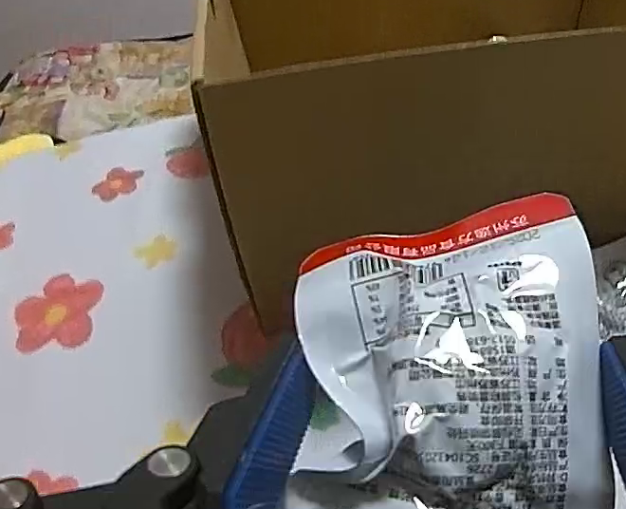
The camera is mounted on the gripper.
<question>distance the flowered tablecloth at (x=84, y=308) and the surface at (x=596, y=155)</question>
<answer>0.248 m</answer>
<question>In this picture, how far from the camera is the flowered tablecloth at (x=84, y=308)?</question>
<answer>0.277 m</answer>
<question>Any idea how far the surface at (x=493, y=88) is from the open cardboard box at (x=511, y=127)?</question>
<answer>0.020 m</answer>
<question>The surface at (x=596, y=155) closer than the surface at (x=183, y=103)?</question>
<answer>Yes</answer>
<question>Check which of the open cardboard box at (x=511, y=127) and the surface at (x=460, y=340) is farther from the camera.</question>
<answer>The open cardboard box at (x=511, y=127)</answer>
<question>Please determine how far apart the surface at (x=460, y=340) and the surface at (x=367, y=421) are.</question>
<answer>0.022 m</answer>
